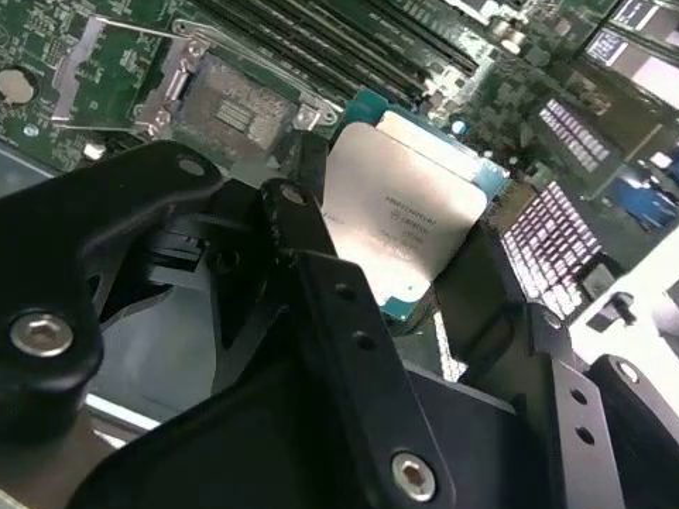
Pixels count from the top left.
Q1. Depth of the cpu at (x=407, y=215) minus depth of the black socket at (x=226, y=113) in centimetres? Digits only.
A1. -18.1

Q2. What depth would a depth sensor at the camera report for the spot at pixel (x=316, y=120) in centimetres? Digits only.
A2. 32.4

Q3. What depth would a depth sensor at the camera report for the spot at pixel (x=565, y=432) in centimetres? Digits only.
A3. 8.1

